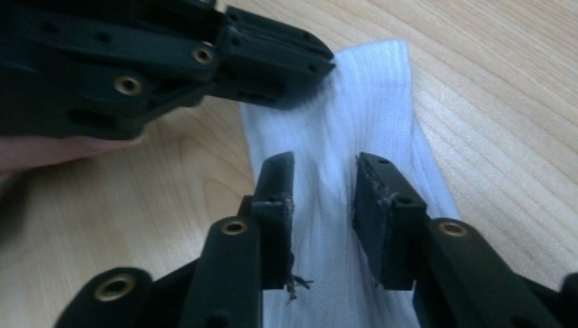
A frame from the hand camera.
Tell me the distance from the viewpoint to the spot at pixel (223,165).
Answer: ~14.2 cm.
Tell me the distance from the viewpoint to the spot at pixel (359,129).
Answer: ~10.5 cm.
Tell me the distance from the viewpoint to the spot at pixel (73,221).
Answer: ~15.0 cm.
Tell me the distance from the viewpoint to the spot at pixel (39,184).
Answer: ~16.4 cm.
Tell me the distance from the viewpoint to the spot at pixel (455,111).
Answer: ~12.6 cm.
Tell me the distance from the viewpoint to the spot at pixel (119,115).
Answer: ~7.5 cm.
